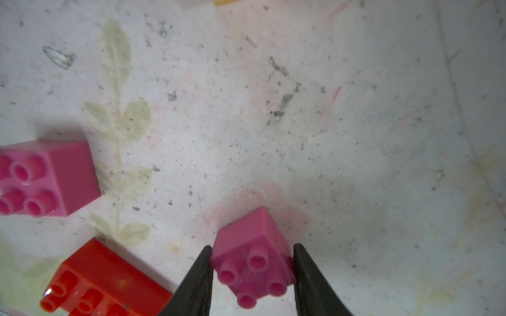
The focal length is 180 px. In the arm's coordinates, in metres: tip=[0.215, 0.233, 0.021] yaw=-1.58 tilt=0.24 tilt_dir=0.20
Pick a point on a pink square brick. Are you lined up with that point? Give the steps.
Pink square brick: at (48, 178)
Where the gripper would land: (251, 255)
Error right in the image ≈ -0.092 m
Error up in the image ≈ 0.042 m
Image right, in the arm's axes = (cos(yaw), sin(yaw)) = (cos(-1.58), sin(-1.58)) = (-0.009, -1.000)
Image up, in the arm's axes = (-sin(yaw), cos(yaw)) = (1.000, -0.009)
Move = error right × image right + error up × image up = -0.092 × (-0.009, -1.000) + 0.042 × (1.000, -0.009) = (0.043, 0.092) m
New position = tip + move = (0.215, 0.233) + (0.043, 0.092) = (0.258, 0.325) m
Length of the move = √(0.043² + 0.092²) = 0.102 m
Lined up (within 0.02 m)? 0.102 ≥ 0.02, so no
